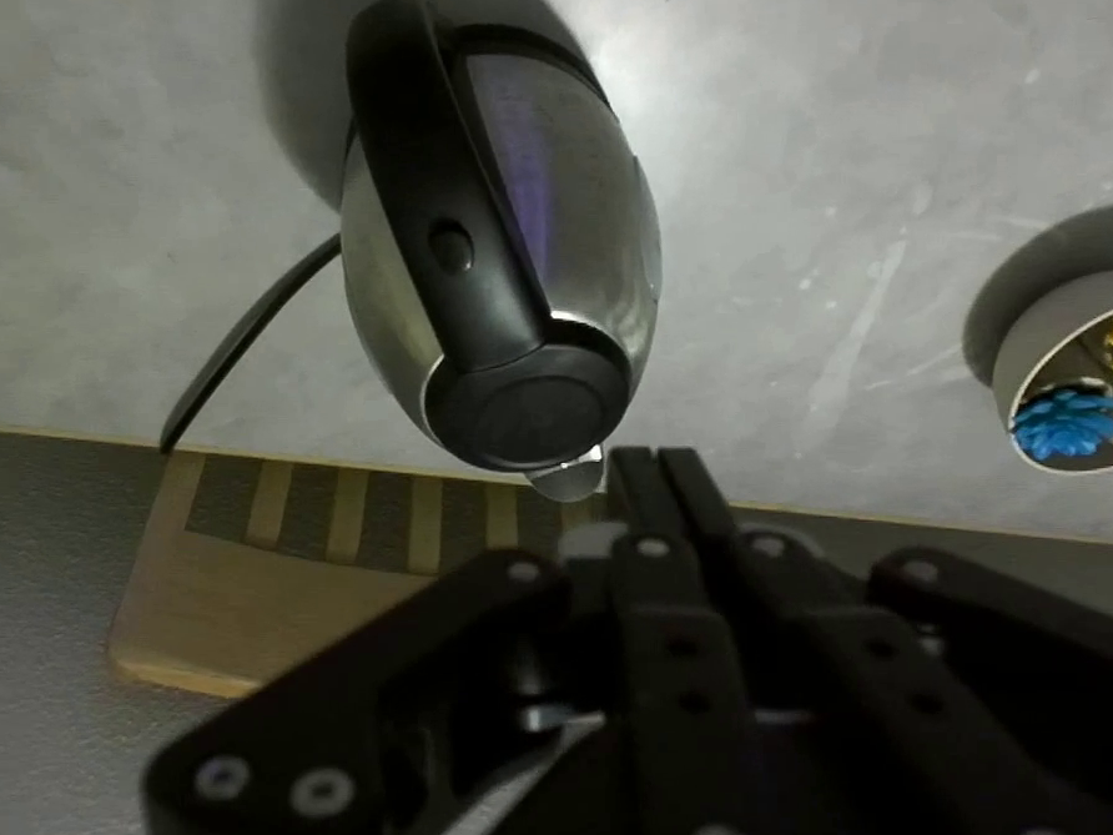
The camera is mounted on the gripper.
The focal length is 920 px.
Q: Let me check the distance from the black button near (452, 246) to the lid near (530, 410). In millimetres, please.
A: 78
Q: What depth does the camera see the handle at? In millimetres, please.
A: 307
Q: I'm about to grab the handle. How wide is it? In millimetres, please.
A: 36
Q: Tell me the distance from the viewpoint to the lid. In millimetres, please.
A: 360
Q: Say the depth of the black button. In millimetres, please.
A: 315
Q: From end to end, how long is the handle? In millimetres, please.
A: 138
